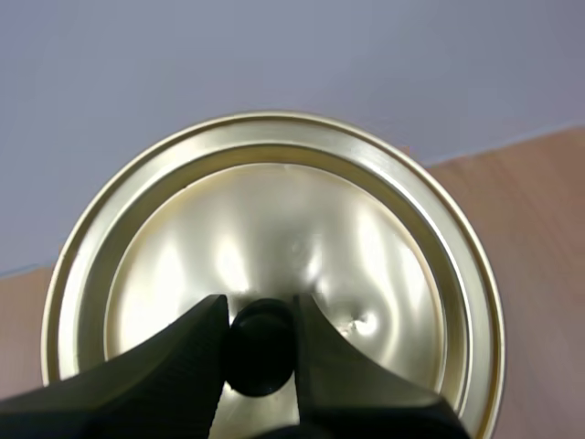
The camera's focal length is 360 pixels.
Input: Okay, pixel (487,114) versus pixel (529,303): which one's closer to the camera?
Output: Should be pixel (529,303).
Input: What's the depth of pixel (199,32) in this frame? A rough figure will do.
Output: Pixel (199,32) sits about 47 centimetres away.
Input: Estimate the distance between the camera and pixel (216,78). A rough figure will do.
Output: About 42 centimetres.
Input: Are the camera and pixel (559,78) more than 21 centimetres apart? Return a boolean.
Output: True
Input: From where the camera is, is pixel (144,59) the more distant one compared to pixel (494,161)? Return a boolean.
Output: True
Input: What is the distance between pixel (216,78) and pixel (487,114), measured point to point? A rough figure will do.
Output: About 30 centimetres.
